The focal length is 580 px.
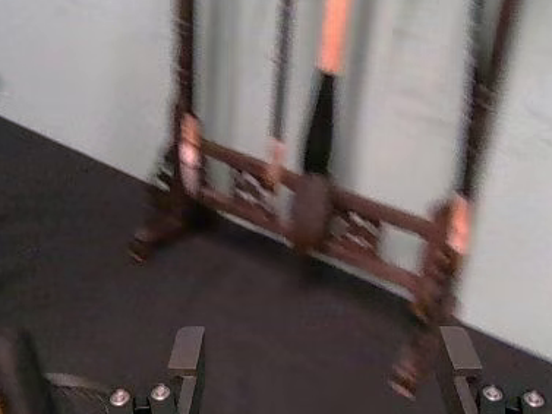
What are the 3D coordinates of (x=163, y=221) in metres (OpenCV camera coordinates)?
(-0.101, 0.013, 0.523)

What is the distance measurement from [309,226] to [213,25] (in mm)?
223

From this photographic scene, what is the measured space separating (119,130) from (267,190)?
0.884ft

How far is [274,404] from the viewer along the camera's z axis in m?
0.384

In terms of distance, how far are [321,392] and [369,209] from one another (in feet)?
0.425

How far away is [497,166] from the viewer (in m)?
0.404

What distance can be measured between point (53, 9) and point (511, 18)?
53.7 cm

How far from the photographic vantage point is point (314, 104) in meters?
0.385

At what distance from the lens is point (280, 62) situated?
39.9 cm

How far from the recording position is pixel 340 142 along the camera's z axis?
0.479 m

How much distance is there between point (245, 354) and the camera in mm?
424

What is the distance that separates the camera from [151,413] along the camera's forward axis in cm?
13.7

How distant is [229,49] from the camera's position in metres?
0.518

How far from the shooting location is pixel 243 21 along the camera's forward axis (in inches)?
19.62

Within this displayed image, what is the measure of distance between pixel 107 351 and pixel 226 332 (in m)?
0.085

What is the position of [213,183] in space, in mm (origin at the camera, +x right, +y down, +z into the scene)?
(-62, -24, 578)

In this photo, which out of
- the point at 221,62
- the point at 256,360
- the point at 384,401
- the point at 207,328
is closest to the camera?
the point at 384,401

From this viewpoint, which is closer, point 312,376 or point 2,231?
point 312,376

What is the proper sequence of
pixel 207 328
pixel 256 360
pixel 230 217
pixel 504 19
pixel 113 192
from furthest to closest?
pixel 113 192
pixel 230 217
pixel 207 328
pixel 256 360
pixel 504 19

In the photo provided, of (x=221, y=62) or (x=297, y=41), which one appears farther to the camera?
(x=221, y=62)

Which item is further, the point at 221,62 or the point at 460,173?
the point at 221,62

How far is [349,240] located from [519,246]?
12.4cm

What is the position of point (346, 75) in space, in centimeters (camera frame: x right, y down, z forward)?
(5.6, -10.5, 45.2)
